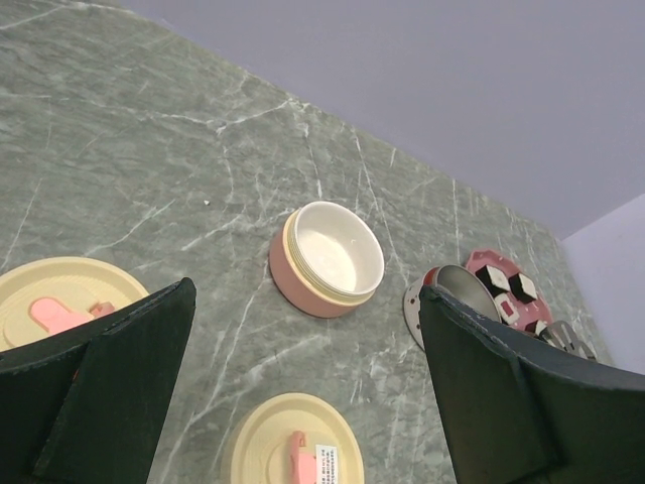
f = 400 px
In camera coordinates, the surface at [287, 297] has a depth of 391 mm.
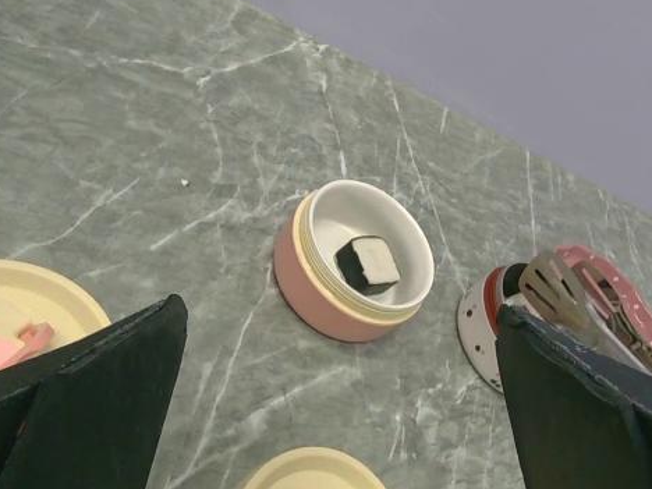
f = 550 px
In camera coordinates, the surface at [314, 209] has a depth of 380 mm.
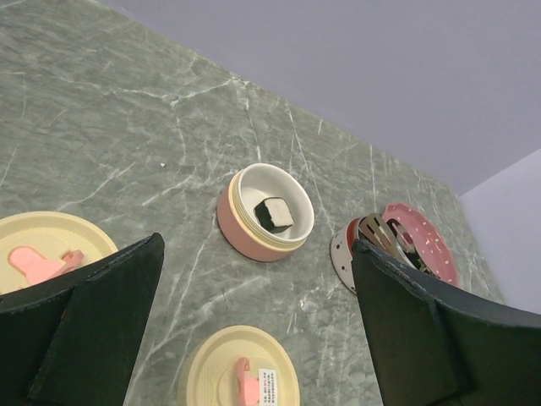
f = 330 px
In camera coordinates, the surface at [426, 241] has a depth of 651 mm.
